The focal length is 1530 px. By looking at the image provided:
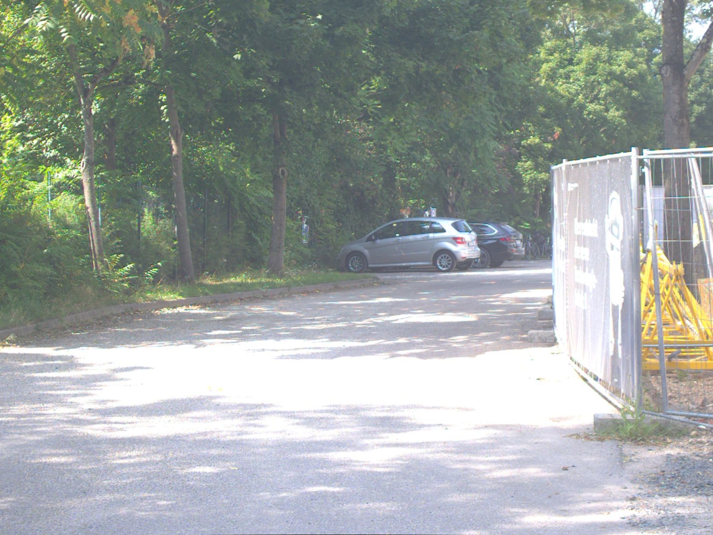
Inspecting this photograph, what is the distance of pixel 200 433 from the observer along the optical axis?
36.4ft

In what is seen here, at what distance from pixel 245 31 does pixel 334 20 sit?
1.90 m

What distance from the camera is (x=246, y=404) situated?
12800 mm

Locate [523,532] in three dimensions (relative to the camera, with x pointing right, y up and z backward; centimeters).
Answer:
(83, -130, -757)

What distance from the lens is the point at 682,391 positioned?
13.1 m

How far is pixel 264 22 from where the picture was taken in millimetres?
26812

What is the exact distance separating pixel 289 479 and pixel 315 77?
20935 mm

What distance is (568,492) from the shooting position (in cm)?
860

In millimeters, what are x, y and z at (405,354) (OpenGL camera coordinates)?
(536, -946, -16848)

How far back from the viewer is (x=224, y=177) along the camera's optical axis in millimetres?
38505

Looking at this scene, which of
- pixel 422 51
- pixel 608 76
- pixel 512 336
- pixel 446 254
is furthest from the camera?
pixel 608 76

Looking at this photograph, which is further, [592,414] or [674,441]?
[592,414]

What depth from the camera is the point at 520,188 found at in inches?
2478

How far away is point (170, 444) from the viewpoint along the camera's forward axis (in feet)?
34.5

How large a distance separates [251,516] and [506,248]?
128ft

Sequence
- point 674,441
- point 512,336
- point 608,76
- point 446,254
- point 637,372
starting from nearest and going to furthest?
1. point 674,441
2. point 637,372
3. point 512,336
4. point 446,254
5. point 608,76

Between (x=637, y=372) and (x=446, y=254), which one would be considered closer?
(x=637, y=372)

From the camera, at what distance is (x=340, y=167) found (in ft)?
146

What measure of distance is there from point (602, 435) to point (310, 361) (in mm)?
6192

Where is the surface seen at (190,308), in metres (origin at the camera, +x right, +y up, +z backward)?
(-2.65, -0.65, -24.30)

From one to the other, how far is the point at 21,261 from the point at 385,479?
12387 millimetres

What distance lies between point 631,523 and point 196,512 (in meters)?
2.25
